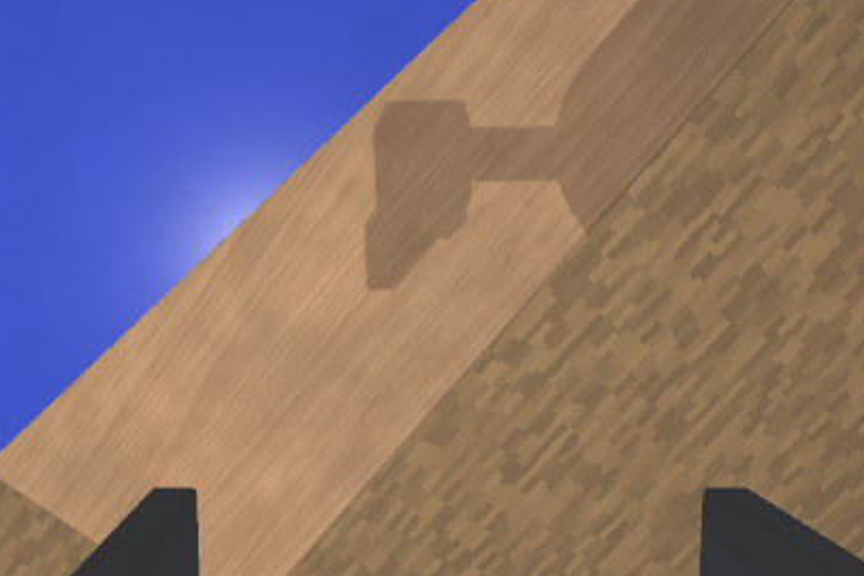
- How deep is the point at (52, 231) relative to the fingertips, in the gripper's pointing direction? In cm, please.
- 18.4 cm
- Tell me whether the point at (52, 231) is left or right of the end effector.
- left
